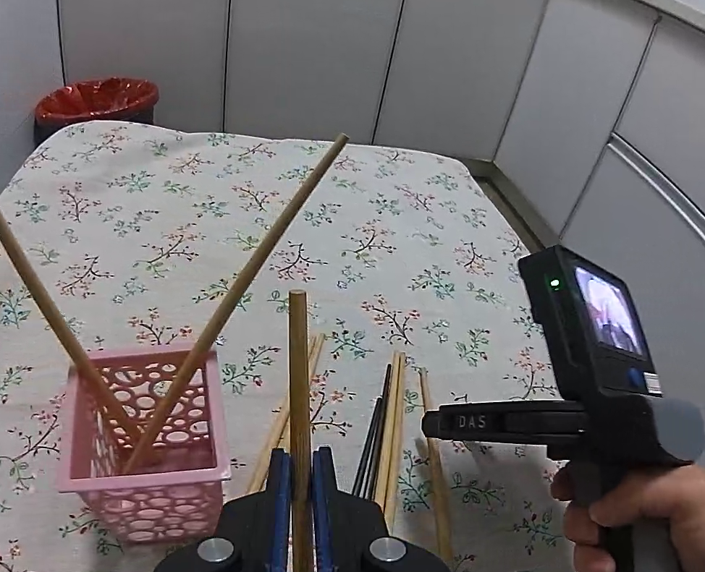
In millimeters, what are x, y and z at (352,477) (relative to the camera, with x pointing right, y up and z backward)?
(2, -127, -277)

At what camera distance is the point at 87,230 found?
0.395m

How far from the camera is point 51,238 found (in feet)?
1.218

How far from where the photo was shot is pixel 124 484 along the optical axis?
0.150m

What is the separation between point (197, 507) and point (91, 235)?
321 millimetres

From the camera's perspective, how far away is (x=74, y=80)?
0.836 metres

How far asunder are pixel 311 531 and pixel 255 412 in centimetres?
20.2

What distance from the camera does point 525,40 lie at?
1.043 m

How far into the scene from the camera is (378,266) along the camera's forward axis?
17.41 inches

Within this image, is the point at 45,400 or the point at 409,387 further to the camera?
the point at 409,387

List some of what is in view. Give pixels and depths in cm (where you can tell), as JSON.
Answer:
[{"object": "wooden chopstick", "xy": [300, 383]}, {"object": "floral tablecloth", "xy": [238, 217], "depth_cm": 45.4}, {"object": "pink perforated basket", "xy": [144, 448], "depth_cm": 20.7}, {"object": "red liner", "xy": [97, 103], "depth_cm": 79.7}]

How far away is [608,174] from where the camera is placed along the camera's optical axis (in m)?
0.881

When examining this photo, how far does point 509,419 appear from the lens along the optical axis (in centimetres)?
19.0

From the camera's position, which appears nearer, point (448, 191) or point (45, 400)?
point (45, 400)

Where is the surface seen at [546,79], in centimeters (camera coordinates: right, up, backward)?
(53.1, 57.3, -103.6)

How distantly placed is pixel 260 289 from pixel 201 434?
0.157 m

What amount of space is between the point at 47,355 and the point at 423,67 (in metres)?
1.085

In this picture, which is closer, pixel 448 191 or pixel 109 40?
pixel 448 191
